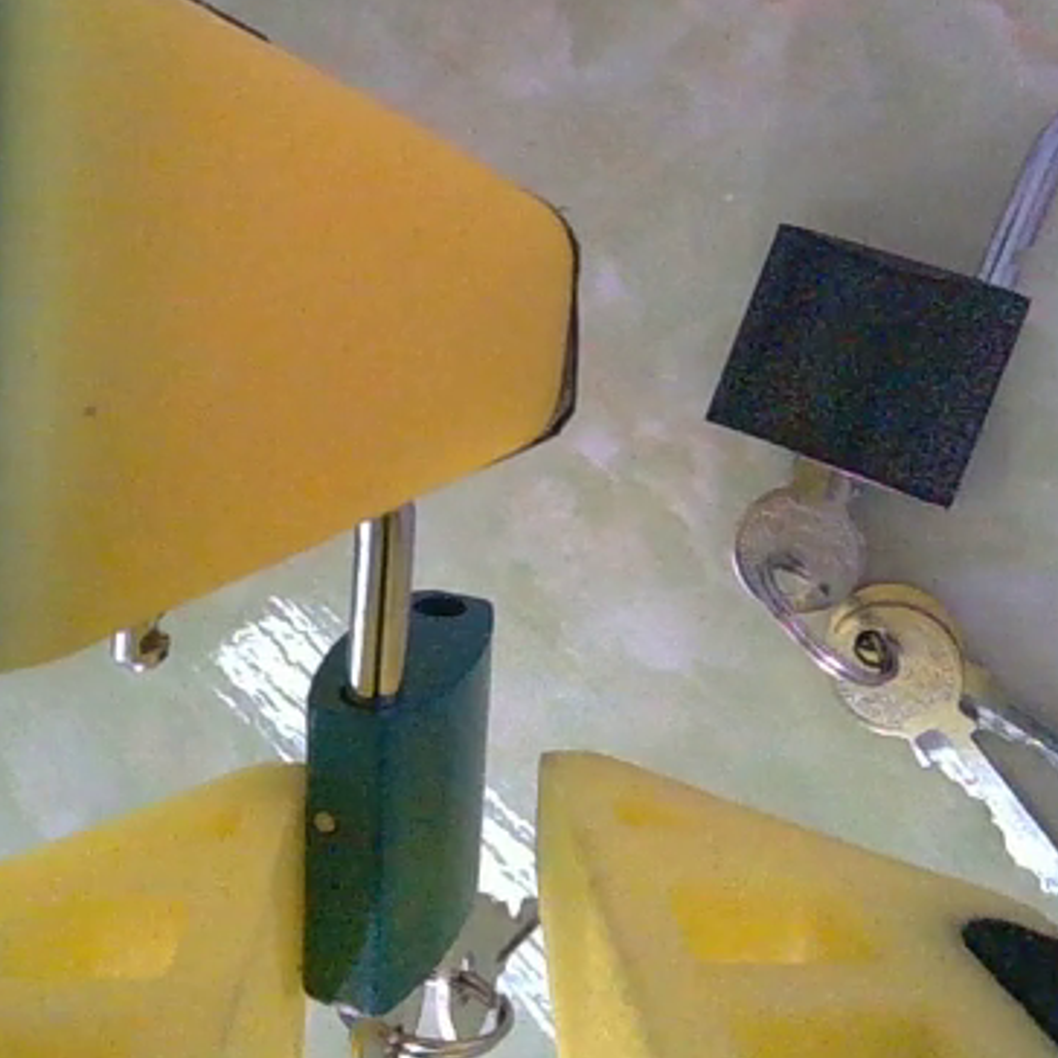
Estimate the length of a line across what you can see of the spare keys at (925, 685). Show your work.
True size: about 1.6 cm
Opposite edges: (876, 733), (964, 648)
Apparent size = sqrt((964 - 876)^2 + (733 - 648)^2) = 122 px
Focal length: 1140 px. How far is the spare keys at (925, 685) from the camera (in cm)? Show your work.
Distance = focal length * true size / apparent size = 1140 * 1.6 / 122 = 15.0 cm
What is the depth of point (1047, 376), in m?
0.143
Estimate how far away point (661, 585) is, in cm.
16.0
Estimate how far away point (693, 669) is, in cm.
15.7
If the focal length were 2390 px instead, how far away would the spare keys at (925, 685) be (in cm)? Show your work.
Distance = focal length * true size / apparent size = 2390 * 1.6 / 122 = 31.3 cm
